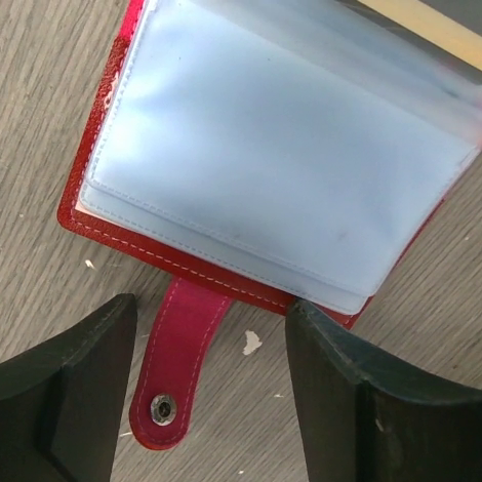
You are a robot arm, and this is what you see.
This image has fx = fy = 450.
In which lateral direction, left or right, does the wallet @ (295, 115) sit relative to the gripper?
Right
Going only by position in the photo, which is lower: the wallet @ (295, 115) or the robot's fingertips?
The robot's fingertips
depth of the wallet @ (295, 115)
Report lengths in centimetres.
11.4 cm
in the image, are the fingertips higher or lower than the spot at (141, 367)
Higher
